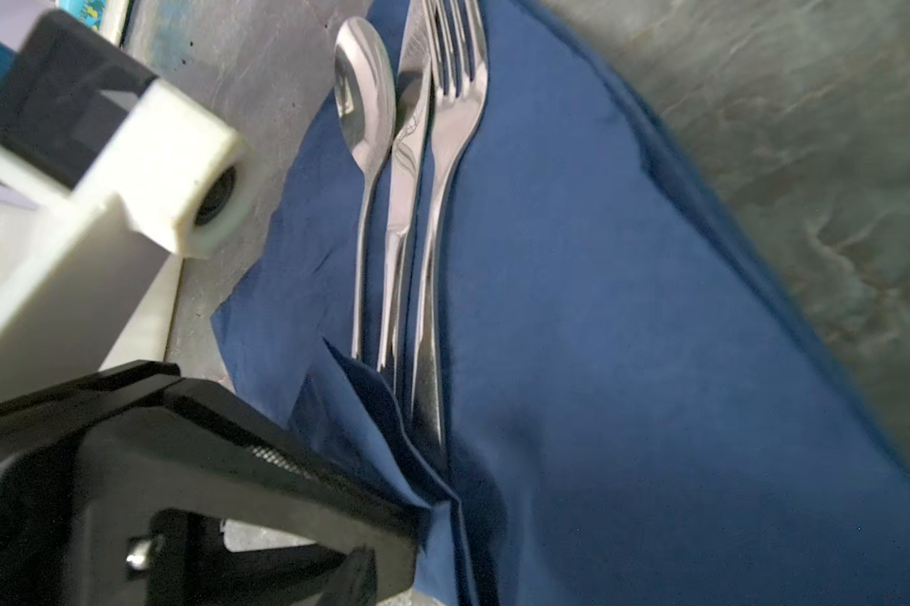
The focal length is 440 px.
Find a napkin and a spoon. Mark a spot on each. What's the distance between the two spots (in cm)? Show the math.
Napkin: pixel (632, 352), depth ≈ 9.3 cm
Spoon: pixel (362, 95), depth ≈ 15.2 cm
Gap in the image plane ≈ 10.5 cm
Depth gap = 15.2 − 9.3 = 5.9 cm
Distance = √(gap in the image plane² + depth gap²) = √(10.5² + 5.9²) = 12.0 cm
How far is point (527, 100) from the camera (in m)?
0.116
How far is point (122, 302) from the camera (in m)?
0.122
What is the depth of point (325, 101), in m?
0.180
